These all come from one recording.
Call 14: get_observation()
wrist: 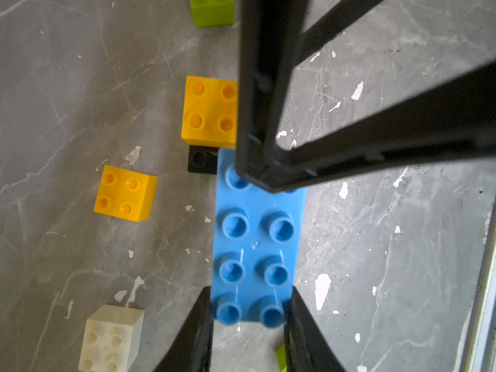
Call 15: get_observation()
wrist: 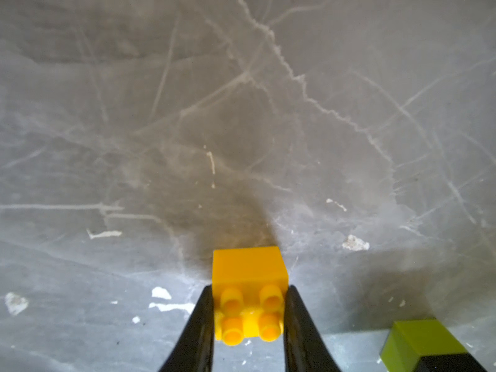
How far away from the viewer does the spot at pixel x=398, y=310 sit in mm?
130 mm
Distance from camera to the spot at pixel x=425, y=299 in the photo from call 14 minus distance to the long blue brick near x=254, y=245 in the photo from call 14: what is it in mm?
99 mm
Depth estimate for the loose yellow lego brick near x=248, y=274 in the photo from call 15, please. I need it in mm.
89 mm
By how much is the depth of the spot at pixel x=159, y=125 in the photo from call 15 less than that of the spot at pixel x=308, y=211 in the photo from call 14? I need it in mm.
92 mm
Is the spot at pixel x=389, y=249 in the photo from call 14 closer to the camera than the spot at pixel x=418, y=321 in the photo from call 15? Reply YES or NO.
NO
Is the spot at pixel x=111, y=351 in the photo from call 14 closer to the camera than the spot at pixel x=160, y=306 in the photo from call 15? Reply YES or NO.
NO
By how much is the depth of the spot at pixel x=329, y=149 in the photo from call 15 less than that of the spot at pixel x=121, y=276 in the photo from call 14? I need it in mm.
72 mm
